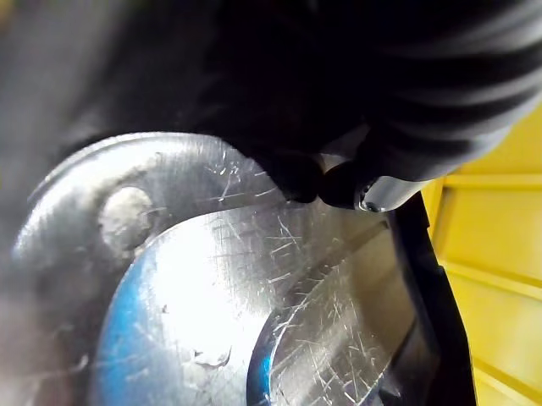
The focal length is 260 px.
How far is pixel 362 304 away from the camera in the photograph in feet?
0.419

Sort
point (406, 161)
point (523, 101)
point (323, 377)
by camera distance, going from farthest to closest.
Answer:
point (323, 377) → point (406, 161) → point (523, 101)

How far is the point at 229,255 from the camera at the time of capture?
0.286 feet

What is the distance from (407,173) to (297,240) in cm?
5.1

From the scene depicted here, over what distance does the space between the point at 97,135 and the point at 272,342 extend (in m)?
0.086

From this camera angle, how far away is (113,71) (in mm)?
63

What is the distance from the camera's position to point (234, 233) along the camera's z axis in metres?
0.089

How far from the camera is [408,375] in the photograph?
0.438 ft

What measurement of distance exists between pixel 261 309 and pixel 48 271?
0.062 meters

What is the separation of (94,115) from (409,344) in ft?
0.564

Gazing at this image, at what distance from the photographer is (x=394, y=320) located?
0.138m

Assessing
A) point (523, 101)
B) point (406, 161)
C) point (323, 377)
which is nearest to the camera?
point (523, 101)

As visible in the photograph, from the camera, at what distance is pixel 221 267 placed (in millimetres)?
86

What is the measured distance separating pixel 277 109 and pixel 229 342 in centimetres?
8.2

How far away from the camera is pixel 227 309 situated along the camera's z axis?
0.280 feet

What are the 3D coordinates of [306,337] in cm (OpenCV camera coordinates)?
(1.2, 5.0, 10.2)

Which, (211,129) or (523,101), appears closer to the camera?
(523,101)

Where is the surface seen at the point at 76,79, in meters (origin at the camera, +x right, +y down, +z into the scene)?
(-0.047, -0.031, 0.060)

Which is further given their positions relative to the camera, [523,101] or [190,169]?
[190,169]

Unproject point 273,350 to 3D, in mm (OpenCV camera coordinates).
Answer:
(-1, 50, 92)

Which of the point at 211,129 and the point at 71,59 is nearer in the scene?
the point at 71,59

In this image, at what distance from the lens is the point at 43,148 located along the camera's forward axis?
62 mm
